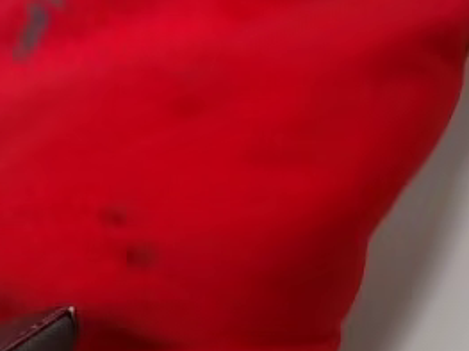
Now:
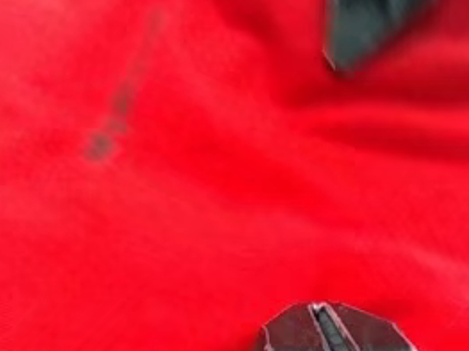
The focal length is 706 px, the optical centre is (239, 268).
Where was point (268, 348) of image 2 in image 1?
moved
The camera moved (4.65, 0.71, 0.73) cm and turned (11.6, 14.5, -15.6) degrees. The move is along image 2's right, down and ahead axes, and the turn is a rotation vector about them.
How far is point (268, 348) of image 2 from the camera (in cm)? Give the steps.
Match in image 1: it moved, so can't triangulate
Depth: about 7.7 cm
